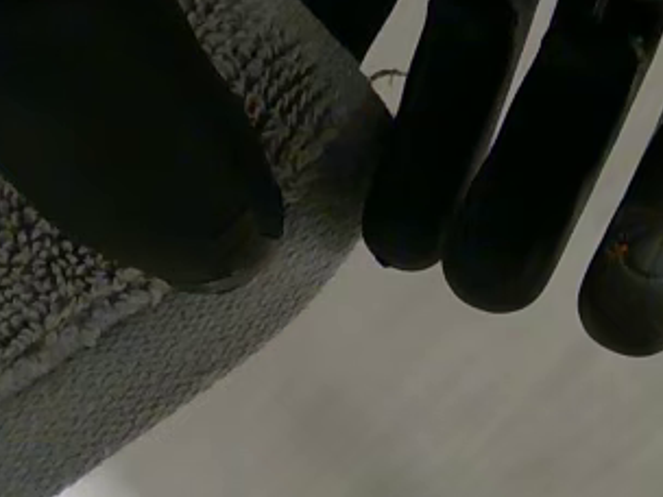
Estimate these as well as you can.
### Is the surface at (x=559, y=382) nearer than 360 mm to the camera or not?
No

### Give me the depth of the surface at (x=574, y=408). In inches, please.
About 19.4 in

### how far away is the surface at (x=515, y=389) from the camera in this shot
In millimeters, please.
About 502 mm

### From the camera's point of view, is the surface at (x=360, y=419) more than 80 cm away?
No

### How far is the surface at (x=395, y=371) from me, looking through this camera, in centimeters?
About 52.1 cm

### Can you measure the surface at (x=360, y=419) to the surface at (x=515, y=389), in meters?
About 0.097 m

